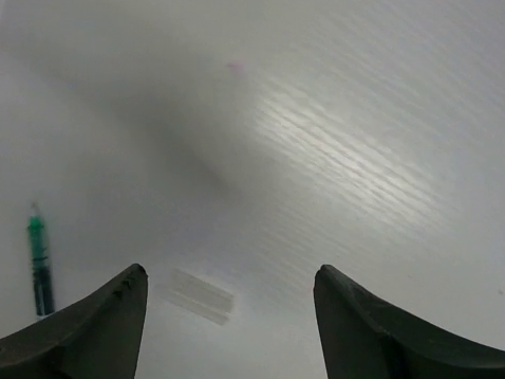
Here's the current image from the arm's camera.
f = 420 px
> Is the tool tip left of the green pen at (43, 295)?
No
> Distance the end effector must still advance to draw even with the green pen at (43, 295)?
Looks like 3.8 cm.
